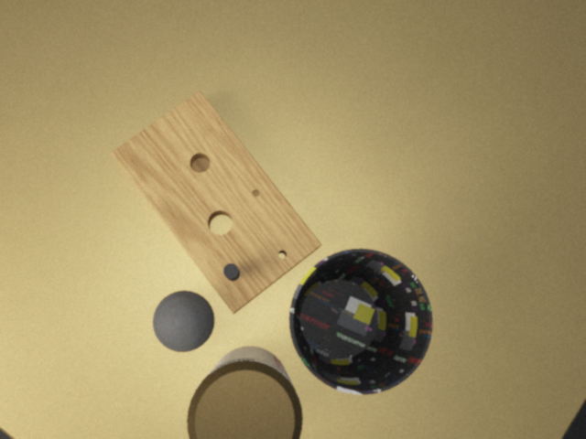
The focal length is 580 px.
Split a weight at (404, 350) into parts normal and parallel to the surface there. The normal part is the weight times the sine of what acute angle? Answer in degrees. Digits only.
5
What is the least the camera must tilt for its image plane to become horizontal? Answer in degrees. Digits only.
10
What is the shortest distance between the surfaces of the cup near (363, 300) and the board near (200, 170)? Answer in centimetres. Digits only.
1.6
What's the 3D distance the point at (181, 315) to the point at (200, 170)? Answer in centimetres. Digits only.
10.7
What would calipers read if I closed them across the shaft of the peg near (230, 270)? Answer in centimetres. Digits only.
1.0
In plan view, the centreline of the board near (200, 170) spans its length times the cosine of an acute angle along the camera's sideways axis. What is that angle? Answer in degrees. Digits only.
52
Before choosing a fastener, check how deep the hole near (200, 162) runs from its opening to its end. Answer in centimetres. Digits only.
1.3
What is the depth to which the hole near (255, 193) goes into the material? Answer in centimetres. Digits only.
0.4
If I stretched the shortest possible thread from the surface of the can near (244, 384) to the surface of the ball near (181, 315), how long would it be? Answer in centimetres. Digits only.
1.5
